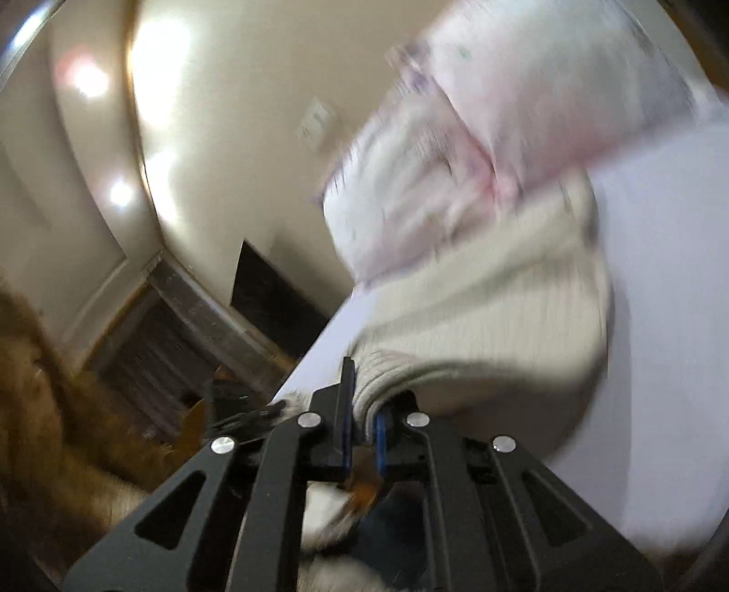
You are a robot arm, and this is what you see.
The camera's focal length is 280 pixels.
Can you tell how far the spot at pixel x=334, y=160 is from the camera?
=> 32.4 in from the camera.
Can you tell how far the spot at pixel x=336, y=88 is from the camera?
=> 24.4 in from the camera.
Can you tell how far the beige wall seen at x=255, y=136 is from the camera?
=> 36.1 in from the camera.
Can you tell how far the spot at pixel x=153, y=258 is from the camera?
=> 117.8 in from the camera.
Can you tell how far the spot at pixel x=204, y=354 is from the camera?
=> 121.9 in from the camera.
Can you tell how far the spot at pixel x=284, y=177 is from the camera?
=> 39.8 in from the camera.
